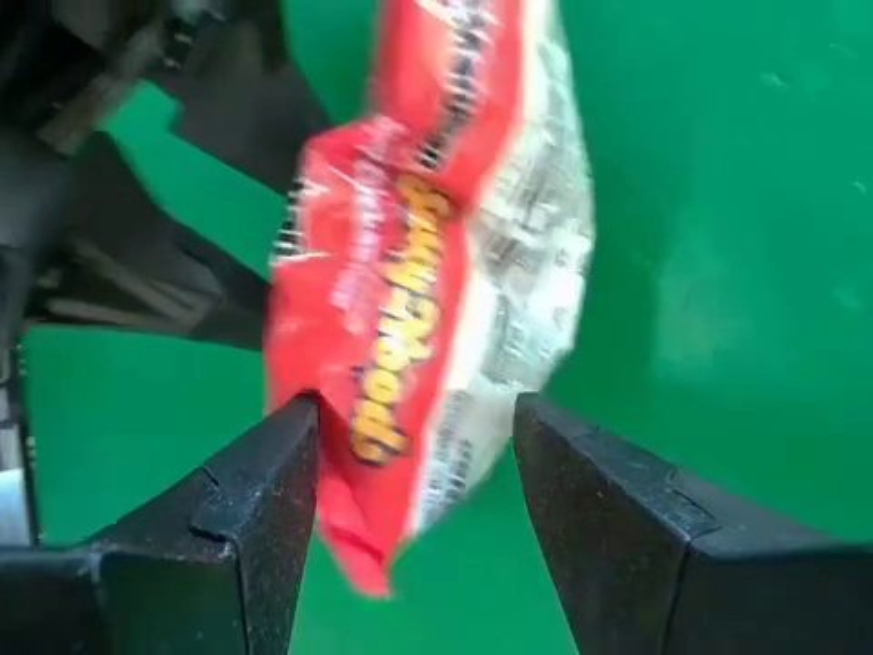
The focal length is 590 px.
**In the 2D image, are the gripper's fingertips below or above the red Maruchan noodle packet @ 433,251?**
Below

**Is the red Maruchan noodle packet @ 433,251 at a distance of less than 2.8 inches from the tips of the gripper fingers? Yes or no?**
Yes

